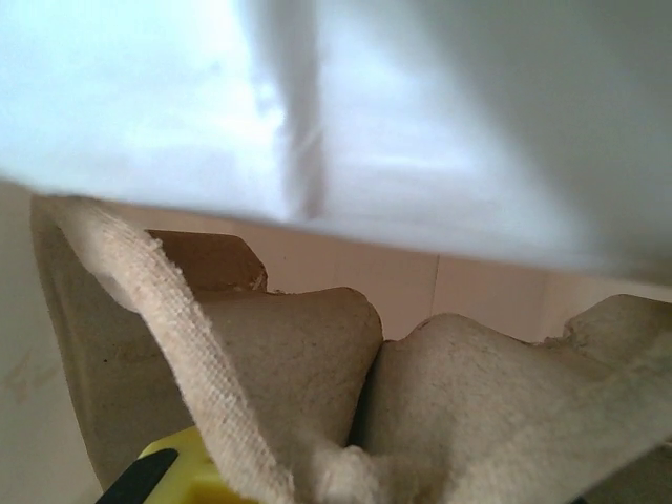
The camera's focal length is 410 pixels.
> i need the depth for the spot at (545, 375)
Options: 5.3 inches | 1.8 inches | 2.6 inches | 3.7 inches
2.6 inches
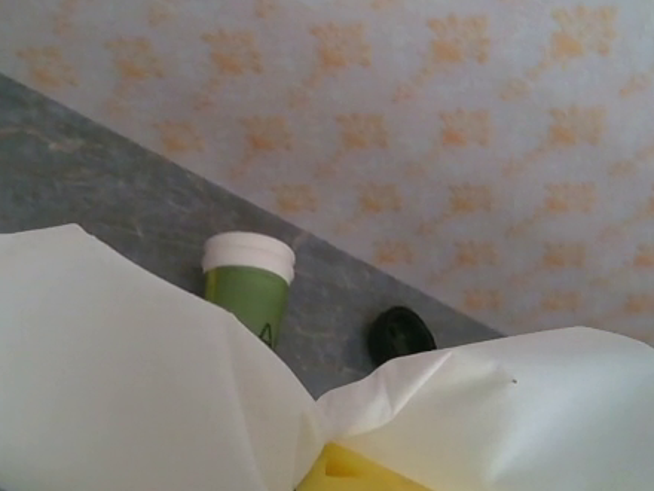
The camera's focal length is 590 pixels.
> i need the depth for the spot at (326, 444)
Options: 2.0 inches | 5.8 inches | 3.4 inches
3.4 inches
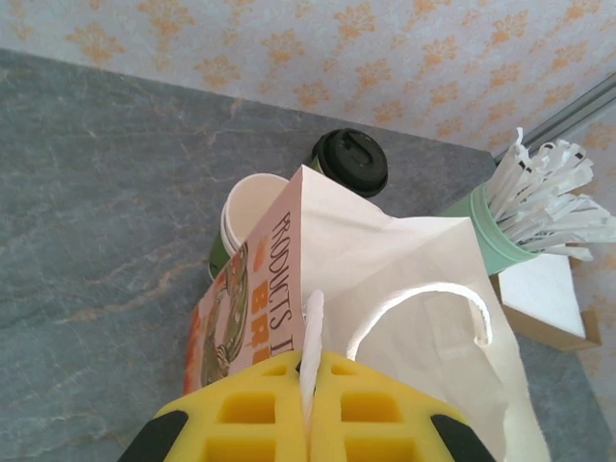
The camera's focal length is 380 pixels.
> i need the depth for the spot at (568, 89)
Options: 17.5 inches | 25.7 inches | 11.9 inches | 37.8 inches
25.7 inches
